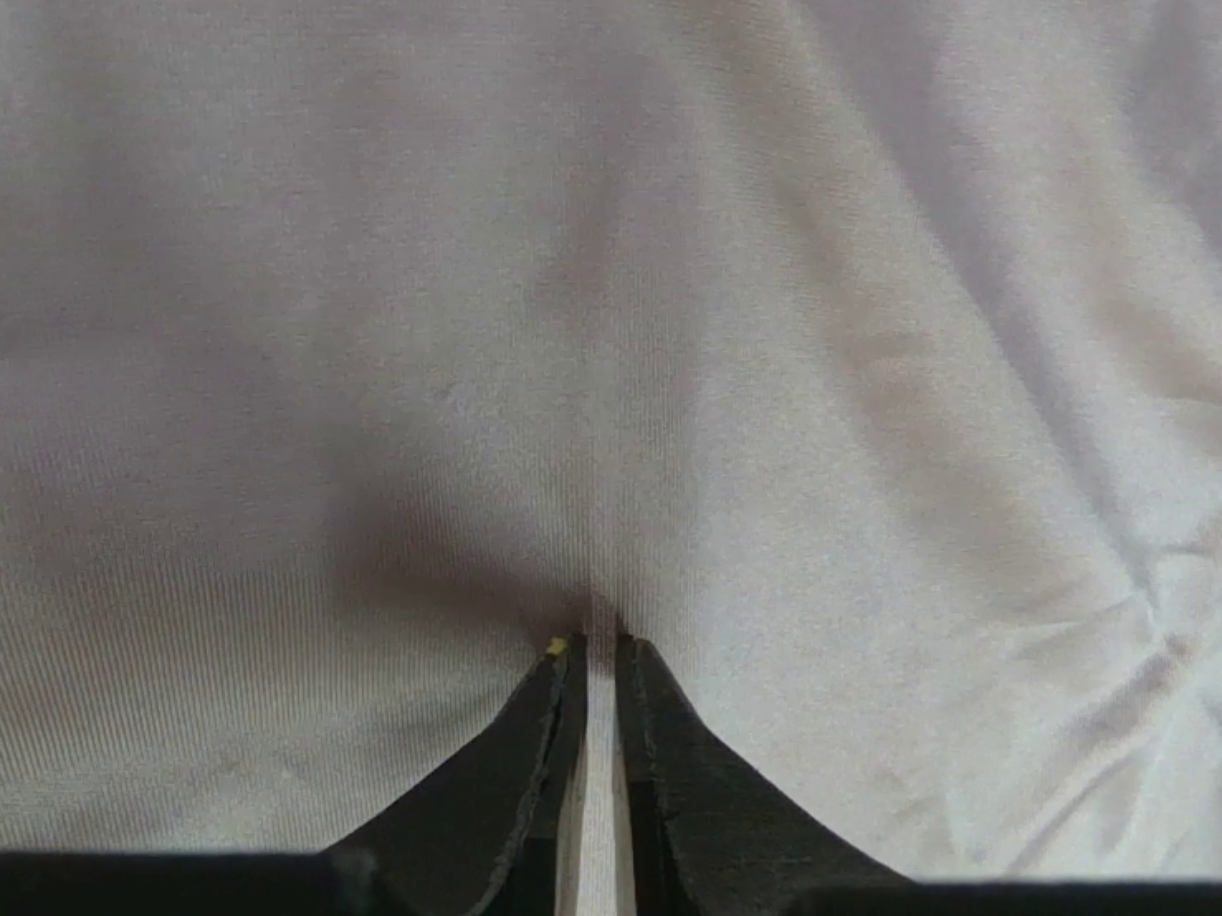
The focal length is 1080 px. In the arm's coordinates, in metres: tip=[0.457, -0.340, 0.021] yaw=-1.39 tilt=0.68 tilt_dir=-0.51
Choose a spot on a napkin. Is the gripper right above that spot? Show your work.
Napkin: at (276, 291)
Where the gripper would land: (581, 643)
Error right in the picture ~ -0.038 m
Error up in the picture ~ 0.053 m
Picture right, in the arm's axes = (cos(yaw), sin(yaw)) = (cos(-1.39), sin(-1.39)) = (0.180, -0.984)
Picture up, in the arm's axes = (-sin(yaw), cos(yaw)) = (0.984, 0.180)
Move = error right * picture right + error up * picture up = -0.038 * (0.180, -0.984) + 0.053 * (0.984, 0.180) = (0.045, 0.047) m
Target = tip + move = (0.457, -0.340) + (0.045, 0.047) = (0.502, -0.293) m
Length of the move = sqrt(0.045**2 + 0.047**2) = 0.065 m
Lined up (within 0.02 m)? 0.065 >= 0.02, so no
